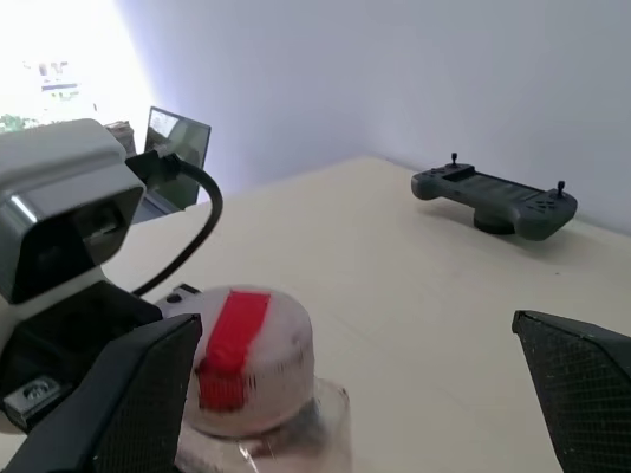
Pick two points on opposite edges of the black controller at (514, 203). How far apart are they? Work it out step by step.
Real span ≈ 21.0 cm
Edges: (413, 178), (571, 218)
Span in the image = √((571 − 413)² + (218 − 178)²) = 163 px
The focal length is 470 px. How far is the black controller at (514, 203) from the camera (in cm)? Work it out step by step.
Depth = focal length × real span ÷ span in the image = 470 × 21.0 ÷ 163 = 60.6 cm
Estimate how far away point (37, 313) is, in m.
0.158
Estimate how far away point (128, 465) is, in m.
0.066
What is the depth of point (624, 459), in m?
0.067
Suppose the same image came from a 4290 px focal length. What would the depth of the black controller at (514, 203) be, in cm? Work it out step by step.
Depth = focal length × real span ÷ span in the image = 4290 × 21.0 ÷ 163 = 552.7 cm
